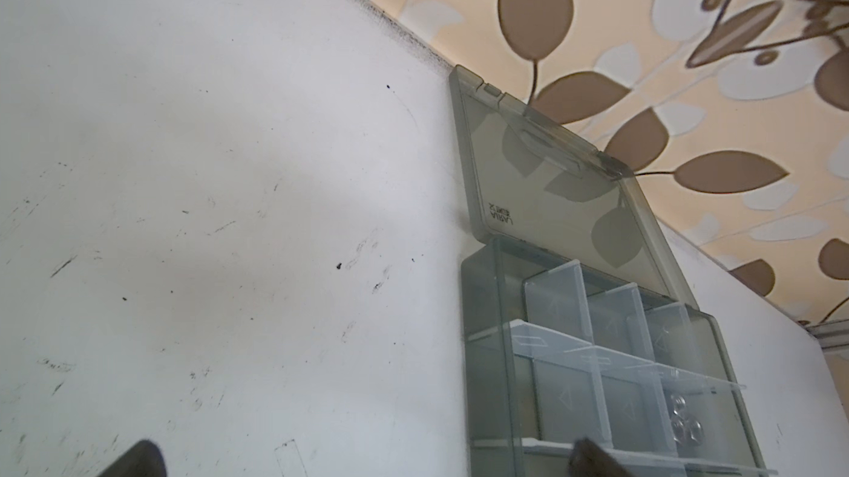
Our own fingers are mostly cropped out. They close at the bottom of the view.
Q: Does the organizer case @ (498,404) lie on the left-hand or right-hand side of the gripper?
A: Right.
Q: how far ahead of the gripper tips is the organizer case @ (498,404) along its axis
Report lengths in m.
A: 0.121m.
